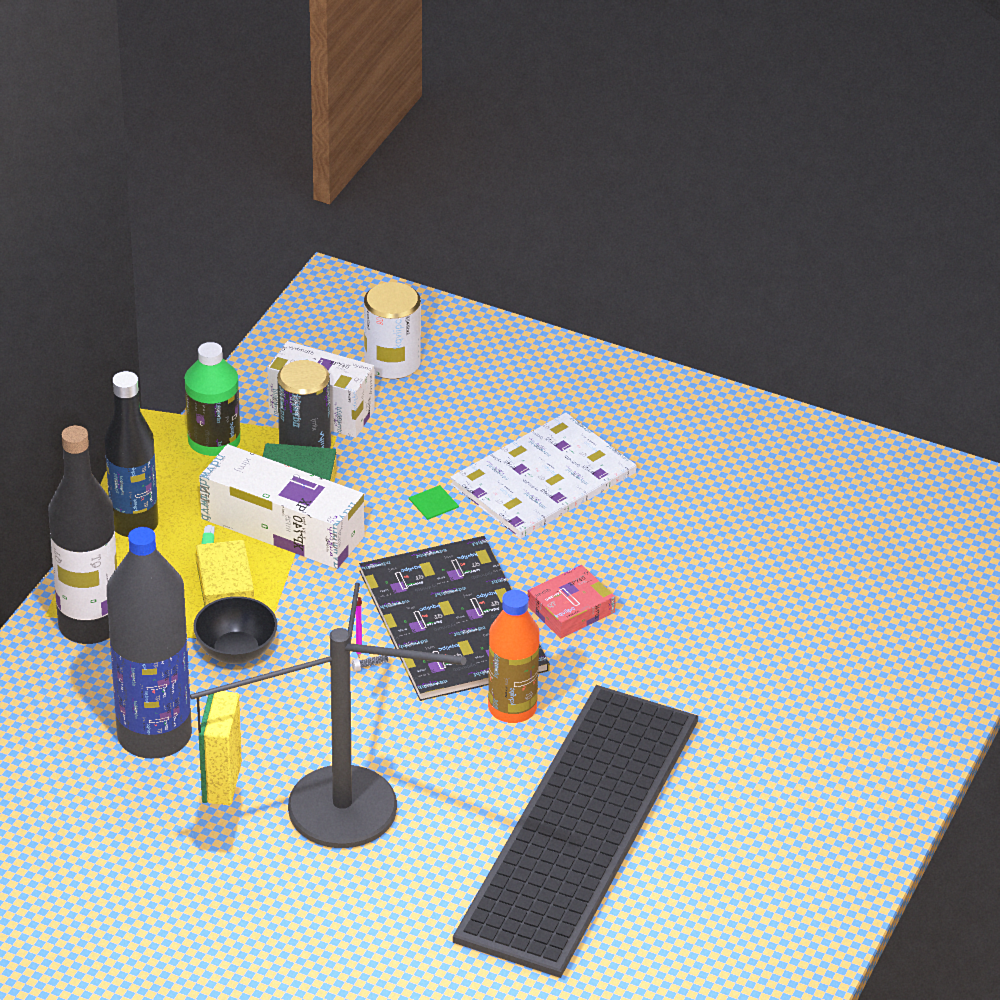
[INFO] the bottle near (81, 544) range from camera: 4.31 m
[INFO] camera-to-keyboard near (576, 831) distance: 4.18 m
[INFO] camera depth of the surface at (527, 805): 4.22 m
